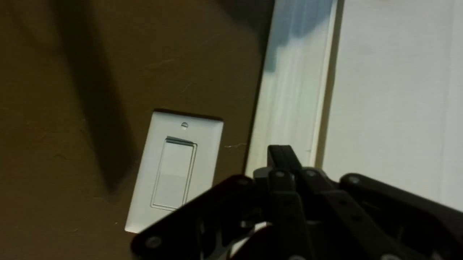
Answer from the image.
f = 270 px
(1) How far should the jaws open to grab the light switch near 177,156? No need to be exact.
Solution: ~3 centimetres.
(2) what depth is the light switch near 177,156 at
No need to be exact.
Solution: ~27 centimetres.
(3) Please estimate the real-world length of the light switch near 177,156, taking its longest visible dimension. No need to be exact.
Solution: ~7 centimetres.
